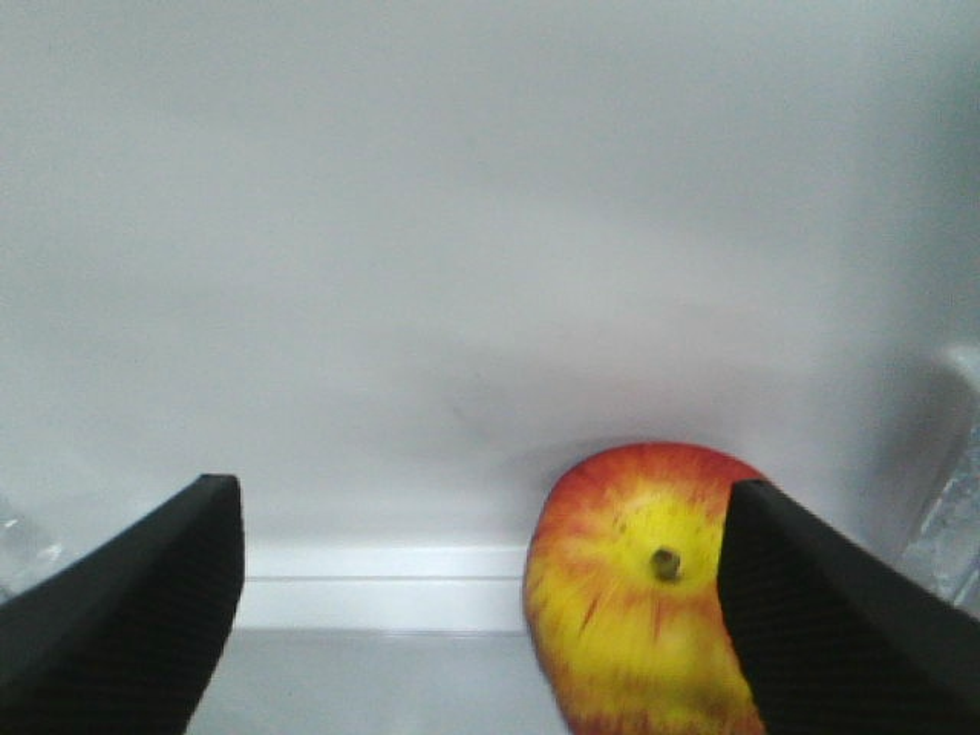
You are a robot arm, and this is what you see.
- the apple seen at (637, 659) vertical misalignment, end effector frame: Down: 5 centimetres
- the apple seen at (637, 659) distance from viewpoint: 17 centimetres
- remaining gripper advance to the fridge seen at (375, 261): 8 centimetres
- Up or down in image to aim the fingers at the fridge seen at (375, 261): Up
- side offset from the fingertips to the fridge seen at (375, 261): Left: 3 centimetres
